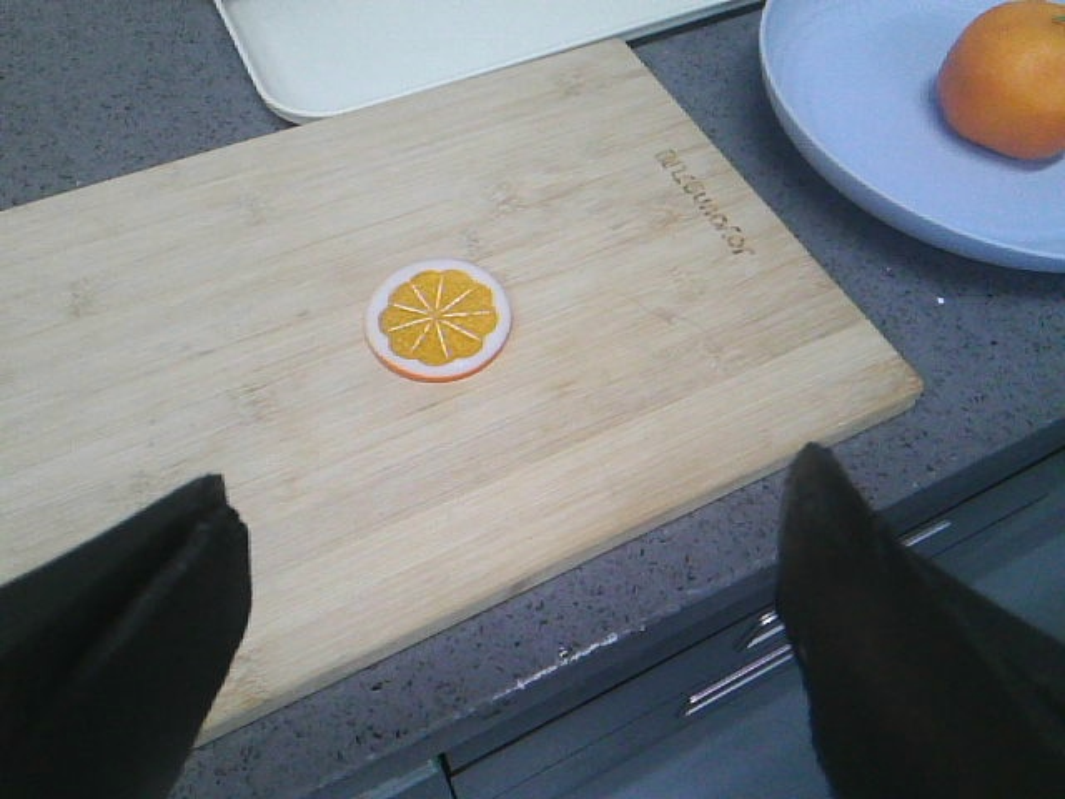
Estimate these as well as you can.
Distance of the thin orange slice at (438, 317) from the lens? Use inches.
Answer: Measured from the camera, the thin orange slice at (438, 317) is 12.5 in away.
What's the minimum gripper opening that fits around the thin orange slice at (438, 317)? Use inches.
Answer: Edge to edge, the thin orange slice at (438, 317) spans 2.2 in.
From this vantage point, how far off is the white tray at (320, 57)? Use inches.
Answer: In this image, the depth of the white tray at (320, 57) is roughly 17.0 in.
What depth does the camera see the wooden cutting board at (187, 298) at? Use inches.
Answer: Seen from the camera, the wooden cutting board at (187, 298) lies at a depth of 12.7 in.
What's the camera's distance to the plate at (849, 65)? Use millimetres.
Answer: In this image, the depth of the plate at (849, 65) is roughly 426 mm.
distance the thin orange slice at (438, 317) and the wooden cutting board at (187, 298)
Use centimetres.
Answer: The straight-line distance between the thin orange slice at (438, 317) and the wooden cutting board at (187, 298) is 10.0 cm.
